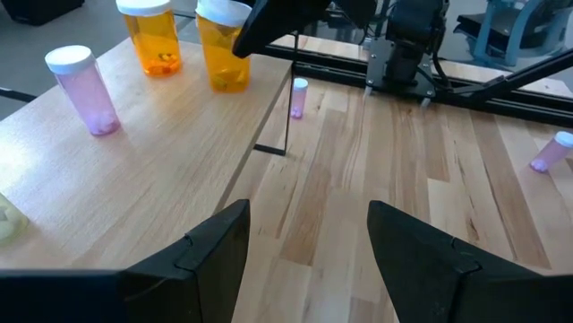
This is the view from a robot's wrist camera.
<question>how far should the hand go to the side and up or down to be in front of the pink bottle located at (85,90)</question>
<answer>15.1 centimeters to the left / 3.6 centimeters up</answer>
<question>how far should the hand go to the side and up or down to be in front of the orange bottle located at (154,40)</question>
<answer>13.2 centimeters to the left / 7.1 centimeters up</answer>
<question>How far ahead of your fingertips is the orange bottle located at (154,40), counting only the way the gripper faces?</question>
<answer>About 18.4 centimeters</answer>
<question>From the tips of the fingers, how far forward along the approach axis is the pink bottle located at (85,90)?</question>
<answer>About 10.6 centimeters</answer>
